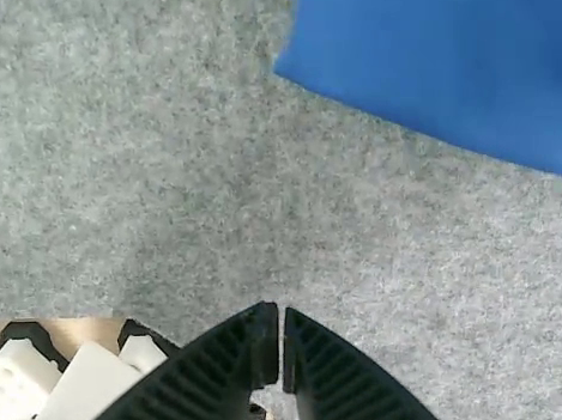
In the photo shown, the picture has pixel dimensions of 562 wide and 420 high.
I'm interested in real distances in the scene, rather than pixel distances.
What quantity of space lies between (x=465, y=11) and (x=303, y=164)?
0.262ft

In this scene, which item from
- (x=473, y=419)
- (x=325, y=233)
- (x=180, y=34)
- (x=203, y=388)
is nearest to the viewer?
(x=203, y=388)

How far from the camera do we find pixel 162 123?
0.678ft

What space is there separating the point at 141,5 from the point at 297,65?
6.4 centimetres

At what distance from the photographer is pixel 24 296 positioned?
0.790 feet

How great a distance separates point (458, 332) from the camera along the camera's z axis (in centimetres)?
23.2

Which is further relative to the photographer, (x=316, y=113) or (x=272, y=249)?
(x=272, y=249)

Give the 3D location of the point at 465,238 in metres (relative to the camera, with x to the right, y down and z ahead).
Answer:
(0.075, 0.012, 0.215)

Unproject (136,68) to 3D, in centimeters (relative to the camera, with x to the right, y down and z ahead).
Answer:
(-5.2, -5.0, 20.0)

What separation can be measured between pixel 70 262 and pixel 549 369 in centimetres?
21.5

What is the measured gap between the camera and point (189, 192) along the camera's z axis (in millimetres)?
216

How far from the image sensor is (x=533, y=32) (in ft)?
0.505

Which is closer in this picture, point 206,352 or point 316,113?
point 206,352

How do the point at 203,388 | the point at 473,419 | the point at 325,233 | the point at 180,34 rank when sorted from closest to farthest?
the point at 203,388 < the point at 180,34 < the point at 325,233 < the point at 473,419

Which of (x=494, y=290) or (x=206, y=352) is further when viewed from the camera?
(x=494, y=290)

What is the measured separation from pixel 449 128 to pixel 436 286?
0.085 m

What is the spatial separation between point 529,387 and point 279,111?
0.170 metres

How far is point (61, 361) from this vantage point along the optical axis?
258 millimetres

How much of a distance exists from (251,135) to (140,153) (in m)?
0.043

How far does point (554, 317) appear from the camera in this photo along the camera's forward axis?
22.6 centimetres

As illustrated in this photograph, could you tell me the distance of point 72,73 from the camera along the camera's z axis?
7.98 inches

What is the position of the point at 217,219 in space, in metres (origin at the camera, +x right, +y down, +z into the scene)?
(-0.026, 0.004, 0.220)

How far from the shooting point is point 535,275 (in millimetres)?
219
